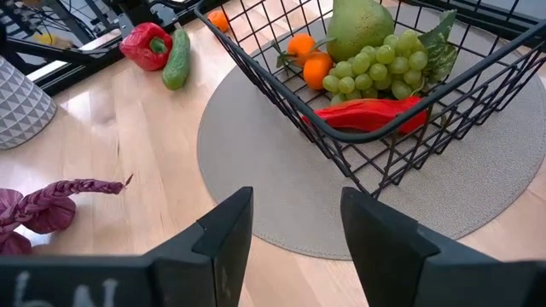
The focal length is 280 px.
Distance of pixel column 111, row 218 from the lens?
32.5 centimeters.
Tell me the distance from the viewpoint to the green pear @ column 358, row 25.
30.1 centimeters.
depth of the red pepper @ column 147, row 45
48.6 centimeters.
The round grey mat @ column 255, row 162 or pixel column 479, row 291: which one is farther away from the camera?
The round grey mat @ column 255, row 162.
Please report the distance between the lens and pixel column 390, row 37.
28.7 centimeters.
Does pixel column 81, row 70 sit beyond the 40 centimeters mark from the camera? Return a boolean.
True
